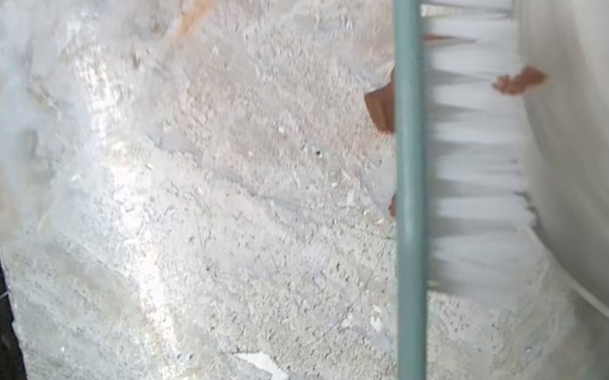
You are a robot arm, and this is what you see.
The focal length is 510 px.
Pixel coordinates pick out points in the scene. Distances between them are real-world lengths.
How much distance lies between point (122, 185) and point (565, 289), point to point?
19.1 cm or so.
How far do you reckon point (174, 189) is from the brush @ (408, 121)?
Best guess: 15.8 cm.
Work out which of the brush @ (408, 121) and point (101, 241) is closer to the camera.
The brush @ (408, 121), it seems.
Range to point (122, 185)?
22.7 cm or so.
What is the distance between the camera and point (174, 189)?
Roughly 22.3 cm.
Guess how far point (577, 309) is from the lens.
21.3 cm from the camera.
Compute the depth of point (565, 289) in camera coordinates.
Estimated at 21.3 cm.
